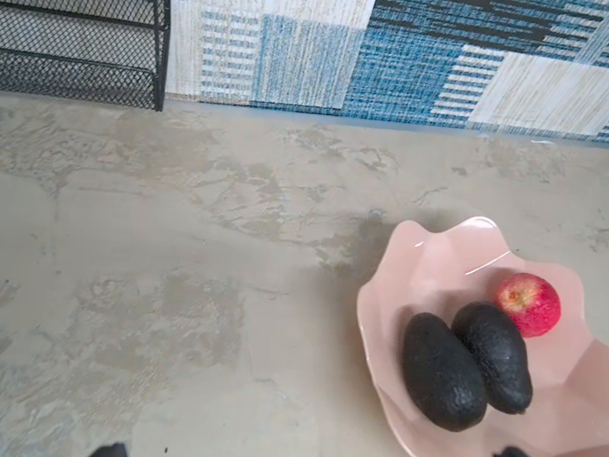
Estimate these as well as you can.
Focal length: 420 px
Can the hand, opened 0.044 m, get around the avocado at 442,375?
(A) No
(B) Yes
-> (A)
